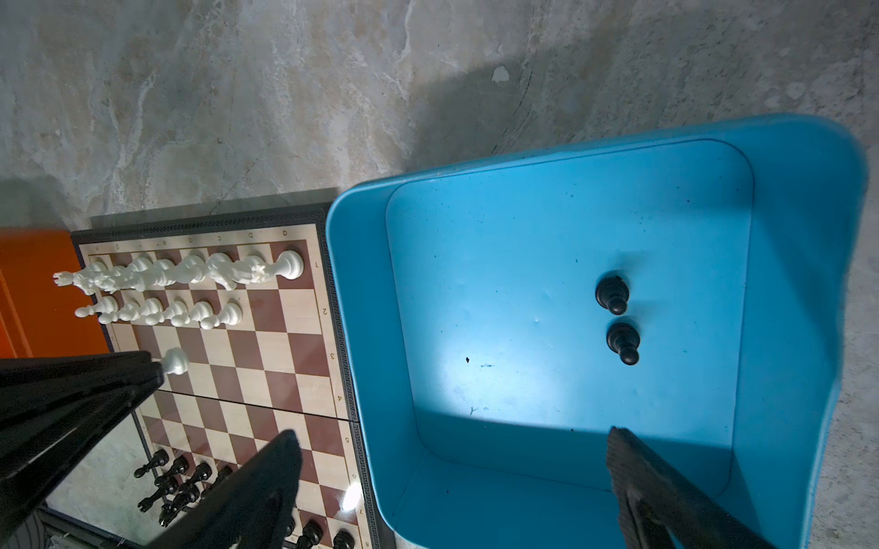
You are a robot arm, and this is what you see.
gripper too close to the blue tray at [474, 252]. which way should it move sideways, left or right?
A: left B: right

A: left

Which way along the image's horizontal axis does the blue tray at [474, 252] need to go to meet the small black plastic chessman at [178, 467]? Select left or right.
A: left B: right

A: left

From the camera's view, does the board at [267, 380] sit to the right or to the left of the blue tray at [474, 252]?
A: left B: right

A: left

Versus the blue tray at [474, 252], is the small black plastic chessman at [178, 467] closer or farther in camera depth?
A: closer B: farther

B: farther

